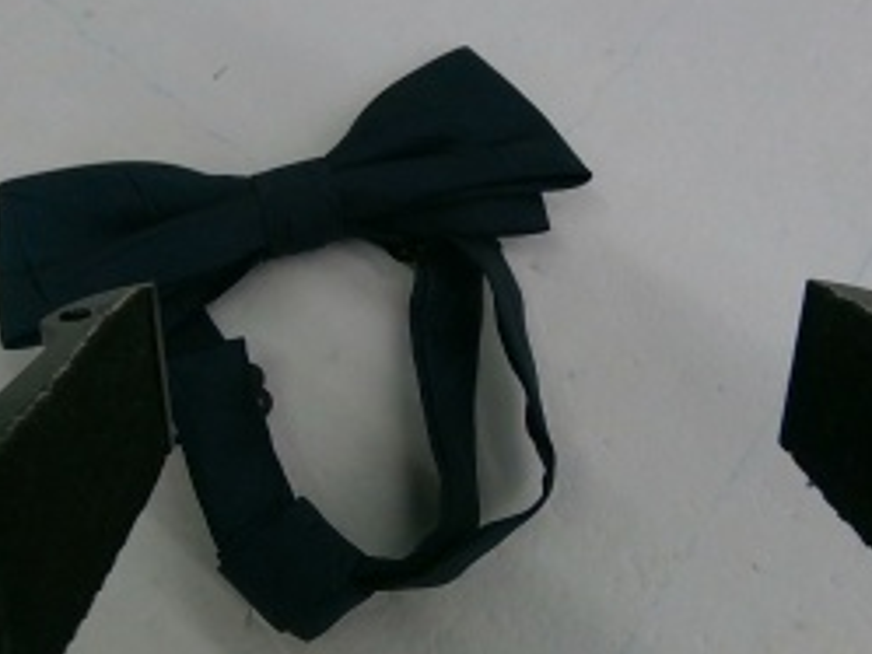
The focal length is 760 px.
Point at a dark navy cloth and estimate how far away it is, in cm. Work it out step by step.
Pixel: (443, 162)
Opposite edges: (269, 170), (391, 587)
Apparent size = √((391 - 269)² + (587 - 170)²) = 434 px
Physical size ≈ 8.3 cm
Depth = focal length · physical size / apparent size = 760 · 8.3 / 434 = 14.5 cm
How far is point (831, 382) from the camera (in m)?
0.092
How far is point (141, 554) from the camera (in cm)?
14.7
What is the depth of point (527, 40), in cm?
19.0
